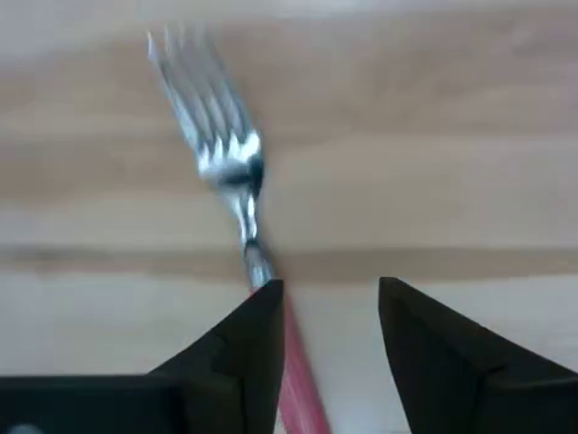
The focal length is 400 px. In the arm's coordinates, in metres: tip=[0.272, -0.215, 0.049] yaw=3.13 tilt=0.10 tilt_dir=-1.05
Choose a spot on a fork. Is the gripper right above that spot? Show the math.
Fork: at (221, 135)
Spot straight below the gripper: (327, 238)
Gap right in the picture ≈ -0.042 m
Gap up in the picture ≈ 0.041 m
Picture right, in the arm's axes = (cos(yaw), sin(yaw)) = (cos(3.13), sin(3.13)) = (-1.000, 0.012)
Picture up, in the arm's axes = (-sin(yaw), cos(yaw)) = (-0.012, -1.000)
Move = gap right × picture right + gap up × picture up = -0.042 × (-1.000, 0.012) + 0.041 × (-0.012, -1.000) = (0.042, -0.042) m
New position = tip + move = (0.272, -0.215) + (0.042, -0.042) = (0.314, -0.257) m
Distance to move = √(0.042² + (-0.042)²) = 0.059 m
Lined up (within 0.02 m)? 0.059 ≥ 0.02, so no
